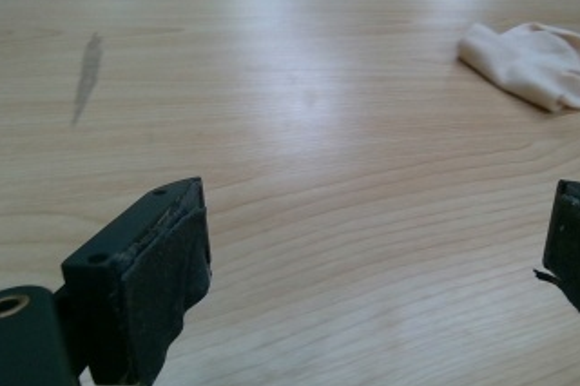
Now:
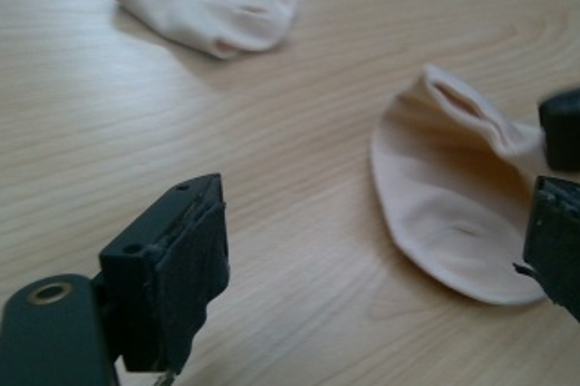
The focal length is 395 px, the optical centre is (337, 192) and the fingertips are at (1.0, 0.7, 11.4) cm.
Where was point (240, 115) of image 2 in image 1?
[579, 160]
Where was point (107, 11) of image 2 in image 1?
[452, 63]
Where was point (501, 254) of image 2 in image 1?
out of view
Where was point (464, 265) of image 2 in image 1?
out of view
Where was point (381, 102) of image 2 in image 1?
out of view
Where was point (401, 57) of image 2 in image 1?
out of view
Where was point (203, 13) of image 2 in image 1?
[539, 73]
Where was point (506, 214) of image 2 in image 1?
out of view
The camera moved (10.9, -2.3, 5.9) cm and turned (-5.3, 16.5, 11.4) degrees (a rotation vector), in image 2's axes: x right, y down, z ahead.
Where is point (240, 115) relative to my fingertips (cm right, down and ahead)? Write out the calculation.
In image 1: (579, 160)
Lens distortion: small
With the camera's turn undone = (579, 160) rotated by (5.3, -16.5, -11.4) degrees = (433, 97)
Parallax in x = 433 - 240 = 193 px
Pixels from centre = 433 - 337 = 96 px
Depth = (focal length * move right - pixels from centre * move ahead) / parallax = (395 * 10.9 - 96 * 5.9) / 193 = (4305.5 - 566.4) / 193 = 3739.1 / 193 = 19.4 cm
Right of the camera = (x - centre x) * depth / focal length = (240 - 337) * 19.4 / 395 = -4.8 cm
Down from the camera = (y - centre y) * depth / focal length = (115 - 192) * 19.4 / 395 = -3.8 cm
From the fingertips = (right, down, depth) - fingertips = (-4.8, -3.8, 19.4) - (1.0, 0.7, 11.4) = (-5.8, -4.5, 8.0) cm
Is that point where the fingertips would close? no
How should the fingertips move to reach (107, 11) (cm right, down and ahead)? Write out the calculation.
In image 1: (452, 63)
Lens distortion: small
With the camera's turn undone = (452, 63) rotated by (5.3, -16.5, -11.4) degrees = (307, 17)
Parallax in x = 307 - 107 = 200 px
Pixels from centre = 307 - 337 = -30 px
Depth = (focal length * move right - pixels from centre * move ahead) / parallax = (395 * 10.9 - (-30) * 5.9) / 200 = (4305.5 - (-177)) / 200 = 4482.5 / 200 = 22.4 cm
Right of the camera ~ -13.2 cm
Down from the camera ~ -10.4 cm
From the fingertips = (right, down, depth) - fingertips = (-13.2, -10.4, 22.4) - (1.0, 0.7, 11.4) = (-14.2, -11.1, 11.0) cm
Is that point where the fingertips would close? no
